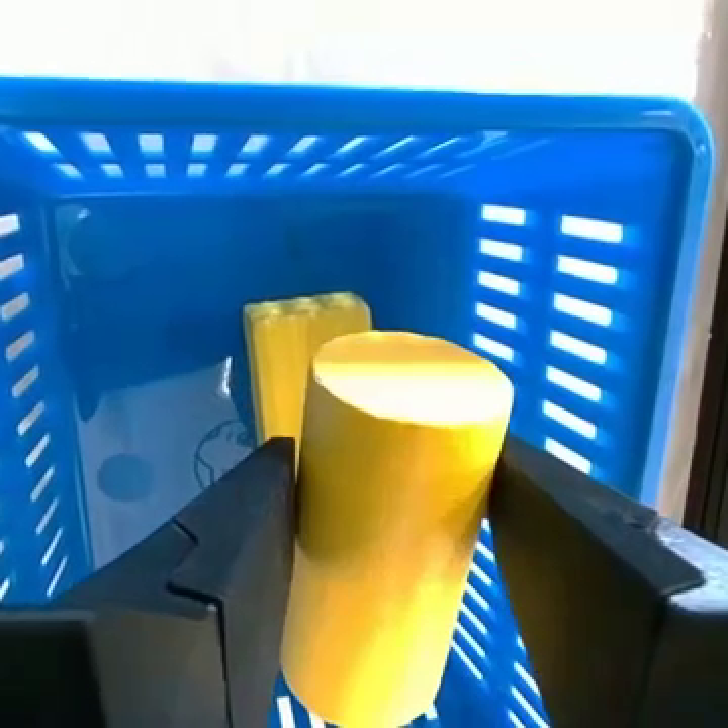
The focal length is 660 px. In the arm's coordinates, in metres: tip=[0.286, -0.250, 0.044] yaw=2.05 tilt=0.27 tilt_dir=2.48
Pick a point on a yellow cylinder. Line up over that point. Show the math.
Yellow cylinder: pixel (389, 514)
Spot straight below the gripper: (406, 468)
Error right in the picture ~ -0.009 m
Error up in the picture ~ 0.002 m
Picture right, in the arm's axes = (cos(yaw), sin(yaw)) = (cos(2.05), sin(2.05)) = (-0.461, 0.887)
Picture up, in the arm's axes = (-sin(yaw), cos(yaw)) = (-0.887, -0.461)
Move = error right * picture right + error up * picture up = -0.009 * (-0.461, 0.887) + 0.002 * (-0.887, -0.461) = (0.002, -0.009) m
New position = tip + move = (0.286, -0.250) + (0.002, -0.009) = (0.288, -0.259) m
Length of the move = sqrt(0.002**2 + (-0.009)**2) = 0.009 m
Lined up to begin with (within 0.02 m)? 0.009 < 0.02, so yes
